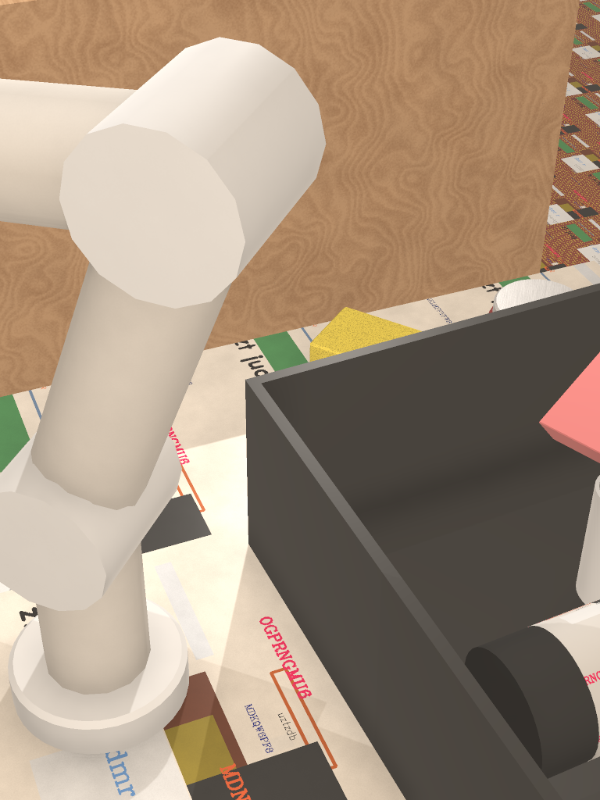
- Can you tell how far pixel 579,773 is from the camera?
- 89.6 centimeters
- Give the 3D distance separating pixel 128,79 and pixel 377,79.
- 26.1 centimeters
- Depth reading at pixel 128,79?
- 120.9 centimeters
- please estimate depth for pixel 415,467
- 109.3 centimeters
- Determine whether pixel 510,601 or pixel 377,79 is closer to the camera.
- pixel 510,601
